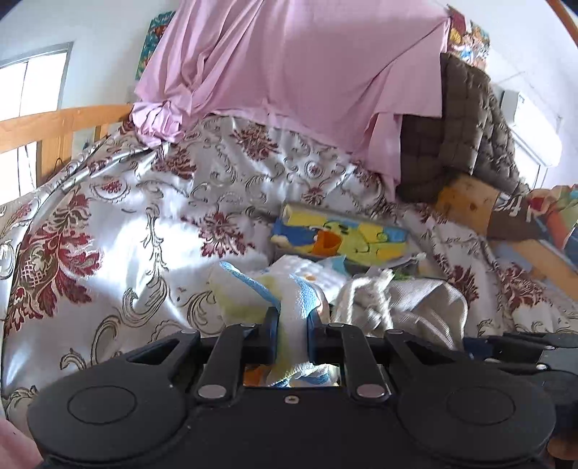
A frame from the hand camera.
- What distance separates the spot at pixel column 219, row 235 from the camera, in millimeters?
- 408 mm, roughly.
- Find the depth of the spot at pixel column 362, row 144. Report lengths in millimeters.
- I'd estimate 1036 mm.
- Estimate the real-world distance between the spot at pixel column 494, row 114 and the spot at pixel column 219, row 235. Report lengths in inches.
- That's roughly 45.8 in.
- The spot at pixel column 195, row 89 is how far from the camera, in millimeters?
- 902 mm or so.
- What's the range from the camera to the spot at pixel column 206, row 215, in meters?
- The depth is 0.511 m.
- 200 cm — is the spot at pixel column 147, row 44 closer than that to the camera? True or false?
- true
